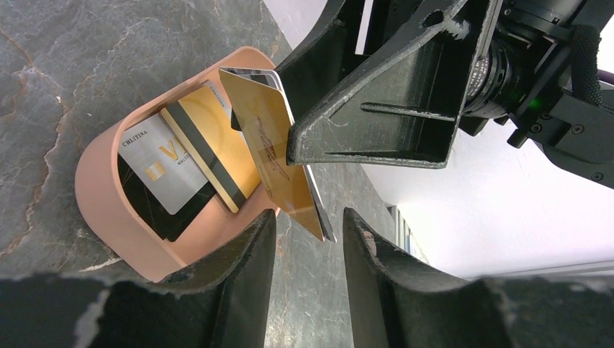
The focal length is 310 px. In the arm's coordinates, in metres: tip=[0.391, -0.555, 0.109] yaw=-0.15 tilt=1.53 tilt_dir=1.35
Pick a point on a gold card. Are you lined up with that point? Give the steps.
Gold card: pixel (258, 101)
Going straight down, the gripper lands at: (307, 214)
Gap right in the image ≈ -0.048 m
Gap up in the image ≈ 0.027 m
Image right, in the arm's axes = (cos(yaw), sin(yaw)) = (cos(-0.15), sin(-0.15)) = (0.989, -0.149)
Image up, in the arm's axes = (-sin(yaw), cos(yaw)) = (0.149, 0.989)
Move = gap right × image right + gap up × image up = -0.048 × (0.989, -0.149) + 0.027 × (0.149, 0.989) = (-0.043, 0.034) m
Goal = tip + move = (0.391, -0.555) + (-0.043, 0.034) = (0.348, -0.521) m
Length of the move = √((-0.043)² + 0.034²) = 0.055 m
Lined up (within 0.02 m)? 0.055 ≥ 0.02, so no
